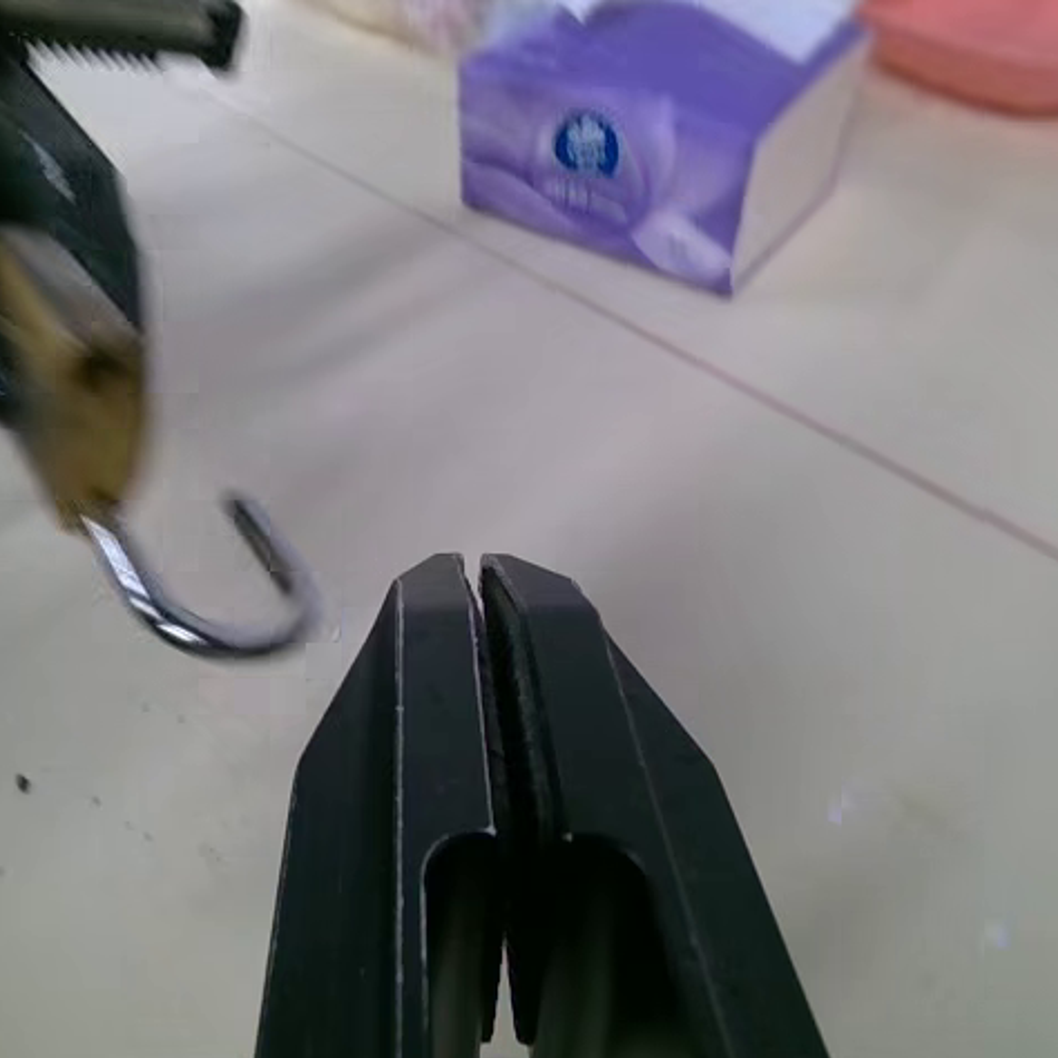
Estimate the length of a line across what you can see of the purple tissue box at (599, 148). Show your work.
Actual size ≈ 14.1 cm
Edge pixels: (460, 148), (844, 148)
Size in pixels = 844 − 460 = 384 px
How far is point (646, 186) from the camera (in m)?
0.29
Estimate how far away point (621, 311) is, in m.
0.30
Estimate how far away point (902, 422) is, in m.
0.25
